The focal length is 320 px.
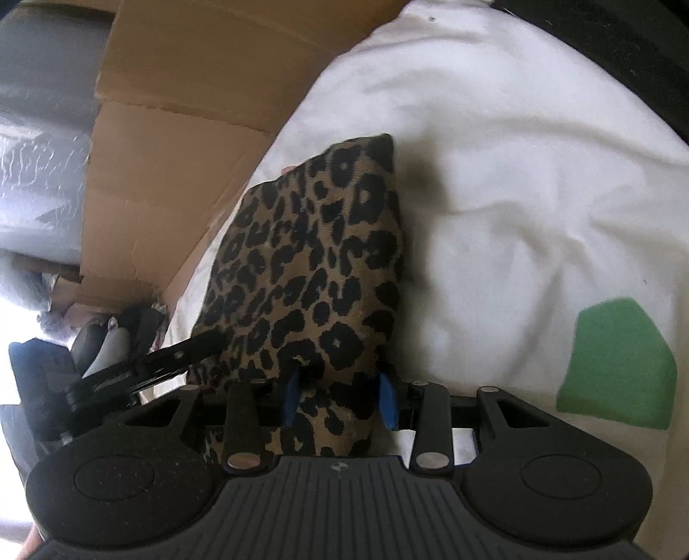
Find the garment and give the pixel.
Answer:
(319,259)

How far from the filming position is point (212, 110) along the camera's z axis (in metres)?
0.280

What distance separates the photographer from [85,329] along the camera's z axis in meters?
0.637

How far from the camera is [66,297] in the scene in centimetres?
53.2

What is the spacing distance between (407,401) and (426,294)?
50 millimetres

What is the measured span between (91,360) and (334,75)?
797mm

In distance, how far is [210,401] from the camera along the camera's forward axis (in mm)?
85

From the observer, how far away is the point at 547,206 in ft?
0.287

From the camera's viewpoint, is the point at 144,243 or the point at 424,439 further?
the point at 144,243

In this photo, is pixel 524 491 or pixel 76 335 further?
pixel 76 335

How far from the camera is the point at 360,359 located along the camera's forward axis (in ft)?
0.385

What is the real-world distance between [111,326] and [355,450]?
75.9 cm

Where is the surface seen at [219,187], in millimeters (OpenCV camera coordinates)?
(-164, -147, 397)

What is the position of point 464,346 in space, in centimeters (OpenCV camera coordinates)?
(4.6, 1.9, 11.0)

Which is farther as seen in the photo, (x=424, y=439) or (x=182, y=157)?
(x=182, y=157)

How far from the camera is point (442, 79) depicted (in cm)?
12.7

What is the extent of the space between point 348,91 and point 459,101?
0.093 metres

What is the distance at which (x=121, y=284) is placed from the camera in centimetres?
56.8
